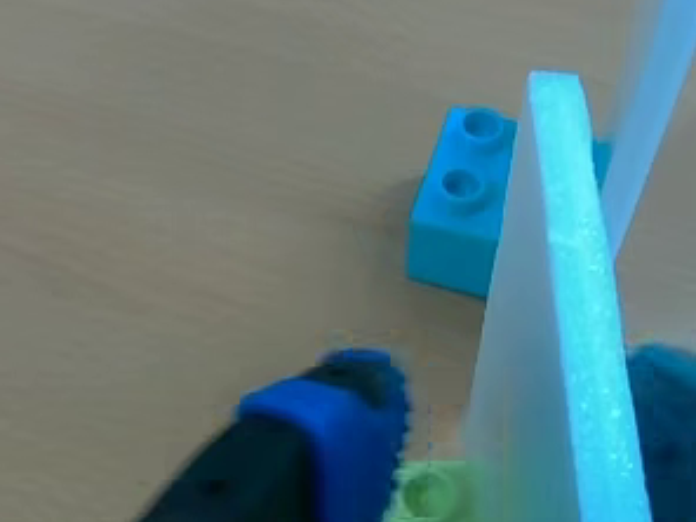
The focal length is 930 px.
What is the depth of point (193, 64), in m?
0.206
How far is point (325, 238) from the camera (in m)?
0.186
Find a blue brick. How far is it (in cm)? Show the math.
Position in the image: (462, 193)
Opposite edges: (443, 285), (478, 109)
Apparent size = √((478 - 443)² + (285 - 109)²) = 179 px
True size ≈ 3.5 cm
Distance = focal length · true size / apparent size = 930 · 3.5 / 179 = 18.2 cm
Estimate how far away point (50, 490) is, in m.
0.154
